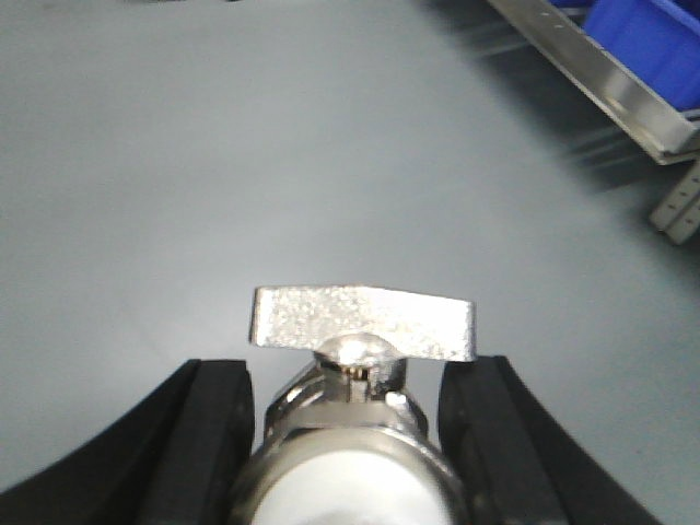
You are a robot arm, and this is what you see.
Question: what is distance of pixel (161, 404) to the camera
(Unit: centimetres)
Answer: It's roughly 9.5 cm from the lens.

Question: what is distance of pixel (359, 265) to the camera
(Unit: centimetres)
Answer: It's roughly 131.5 cm from the lens.

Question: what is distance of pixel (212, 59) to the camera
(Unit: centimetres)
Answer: It's roughly 174.1 cm from the lens.

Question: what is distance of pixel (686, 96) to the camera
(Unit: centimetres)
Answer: It's roughly 121.9 cm from the lens.

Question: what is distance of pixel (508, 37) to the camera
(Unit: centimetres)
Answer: It's roughly 189.7 cm from the lens.

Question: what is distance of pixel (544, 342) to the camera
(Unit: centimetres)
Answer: It's roughly 123.6 cm from the lens.

